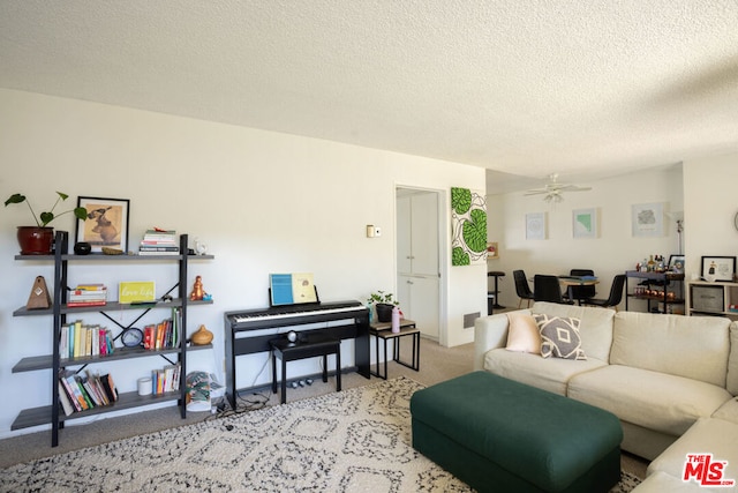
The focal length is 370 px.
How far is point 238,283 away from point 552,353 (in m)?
2.71

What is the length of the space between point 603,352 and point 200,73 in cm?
352

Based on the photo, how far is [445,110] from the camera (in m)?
3.03

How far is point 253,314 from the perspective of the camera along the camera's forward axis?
10.5 feet

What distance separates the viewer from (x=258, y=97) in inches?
109

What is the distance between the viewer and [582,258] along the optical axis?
664 centimetres

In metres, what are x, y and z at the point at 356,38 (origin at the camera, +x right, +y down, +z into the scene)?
(-0.07, -1.12, 2.01)

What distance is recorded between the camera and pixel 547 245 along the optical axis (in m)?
7.23

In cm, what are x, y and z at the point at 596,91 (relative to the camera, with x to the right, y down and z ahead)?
(166, -112, 271)

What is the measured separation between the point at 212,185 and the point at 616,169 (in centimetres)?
538

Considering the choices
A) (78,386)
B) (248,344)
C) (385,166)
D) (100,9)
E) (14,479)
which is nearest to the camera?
(100,9)

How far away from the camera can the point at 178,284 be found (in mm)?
3090

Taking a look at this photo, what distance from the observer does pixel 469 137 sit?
3762mm

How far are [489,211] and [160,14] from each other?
7560 mm

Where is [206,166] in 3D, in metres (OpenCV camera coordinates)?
(-1.41, -0.69, 3.25)

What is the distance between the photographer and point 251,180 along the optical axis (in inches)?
135

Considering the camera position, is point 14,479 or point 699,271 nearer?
point 14,479

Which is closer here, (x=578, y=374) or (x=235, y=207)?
(x=578, y=374)

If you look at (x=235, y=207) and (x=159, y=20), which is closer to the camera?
(x=159, y=20)

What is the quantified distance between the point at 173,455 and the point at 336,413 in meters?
1.13

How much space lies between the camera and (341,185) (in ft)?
12.9

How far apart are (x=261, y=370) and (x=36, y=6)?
9.51 ft

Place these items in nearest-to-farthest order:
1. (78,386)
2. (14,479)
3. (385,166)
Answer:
1. (14,479)
2. (78,386)
3. (385,166)
